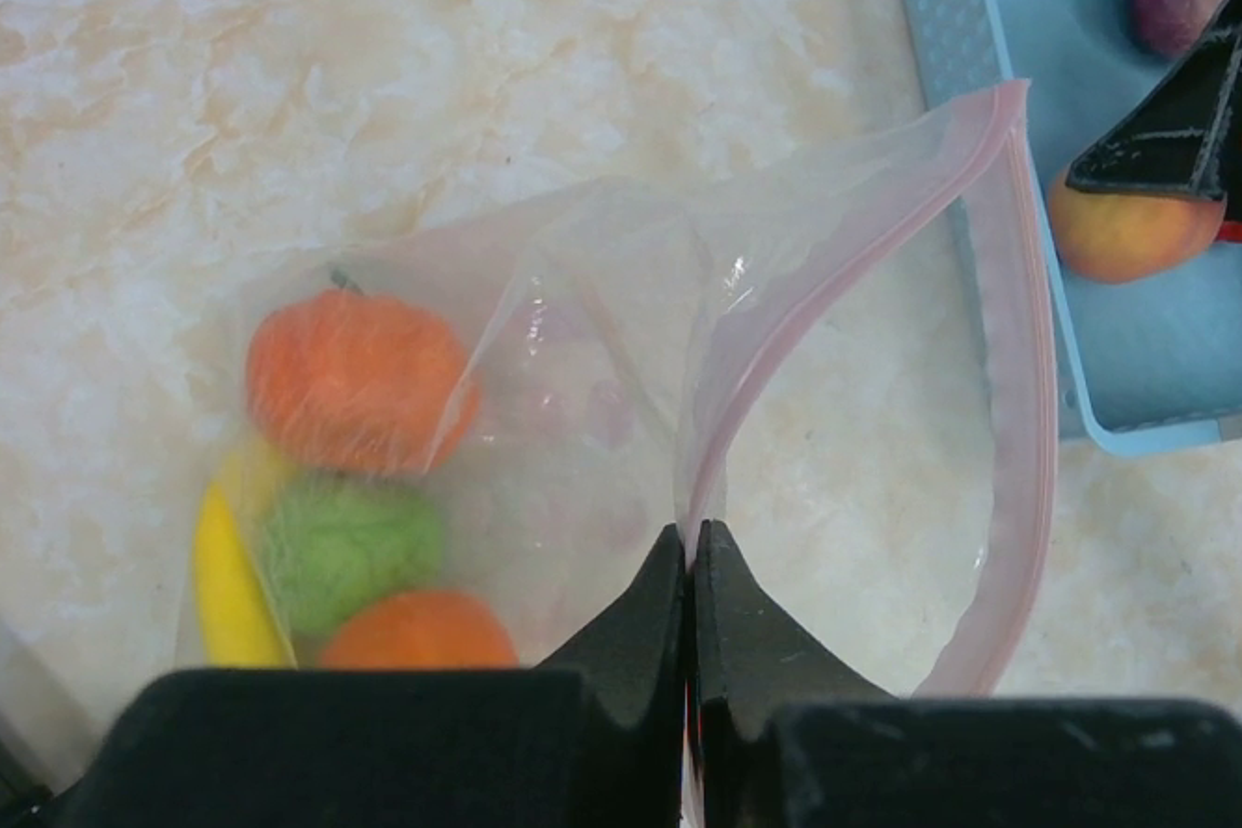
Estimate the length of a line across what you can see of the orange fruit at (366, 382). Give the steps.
Actual span ≈ 9.6 cm
Endpoints: (246, 367), (476, 397)
Span in the image = √((476 − 246)² + (397 − 367)²) = 232 px
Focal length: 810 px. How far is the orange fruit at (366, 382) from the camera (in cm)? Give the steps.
Distance from the camera = focal length × actual span ÷ span in the image = 810 × 9.6 ÷ 232 = 33.5 cm
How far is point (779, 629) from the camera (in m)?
0.094
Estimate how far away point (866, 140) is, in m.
0.429
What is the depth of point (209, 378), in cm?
36.0
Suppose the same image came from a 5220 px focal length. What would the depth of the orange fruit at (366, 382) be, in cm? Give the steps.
Distance from the camera = focal length × actual span ÷ span in the image = 5220 × 9.6 ÷ 232 = 216.0 cm
